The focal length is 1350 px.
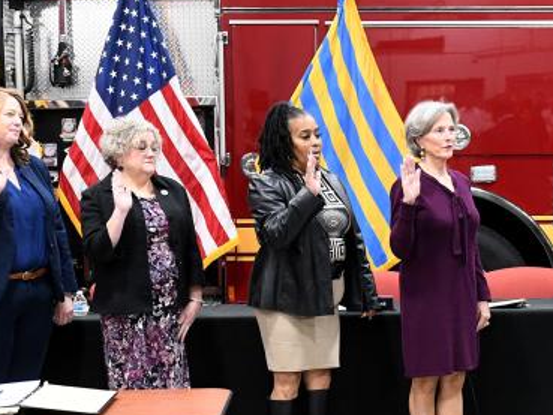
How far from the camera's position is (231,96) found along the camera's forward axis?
8.42 meters

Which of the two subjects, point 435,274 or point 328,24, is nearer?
point 435,274

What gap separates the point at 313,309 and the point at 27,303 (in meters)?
1.22

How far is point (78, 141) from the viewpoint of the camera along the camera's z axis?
23.9 feet

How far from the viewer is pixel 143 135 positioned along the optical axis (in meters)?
5.55

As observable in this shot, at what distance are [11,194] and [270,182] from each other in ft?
3.63

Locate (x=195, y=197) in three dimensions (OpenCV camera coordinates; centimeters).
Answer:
(-42, -5, 718)

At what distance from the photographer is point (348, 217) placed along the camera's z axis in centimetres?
611

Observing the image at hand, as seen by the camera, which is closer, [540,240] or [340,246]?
[340,246]

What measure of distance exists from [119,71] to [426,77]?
6.42ft

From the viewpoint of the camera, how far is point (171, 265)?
567 centimetres

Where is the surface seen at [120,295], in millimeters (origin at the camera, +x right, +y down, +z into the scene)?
(-640, 365, 5588)

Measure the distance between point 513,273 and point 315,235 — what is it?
5.90ft

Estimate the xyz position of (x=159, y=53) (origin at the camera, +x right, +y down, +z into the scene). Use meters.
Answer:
(-0.66, -0.88, 7.90)

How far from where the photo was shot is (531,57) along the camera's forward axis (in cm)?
844

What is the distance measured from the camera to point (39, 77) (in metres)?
8.87

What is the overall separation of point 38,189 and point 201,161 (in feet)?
5.16

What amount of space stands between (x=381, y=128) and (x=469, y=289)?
178 cm

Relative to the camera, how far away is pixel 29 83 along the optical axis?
28.9 ft

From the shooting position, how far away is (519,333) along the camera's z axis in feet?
20.8

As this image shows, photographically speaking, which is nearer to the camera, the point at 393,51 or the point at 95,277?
the point at 95,277
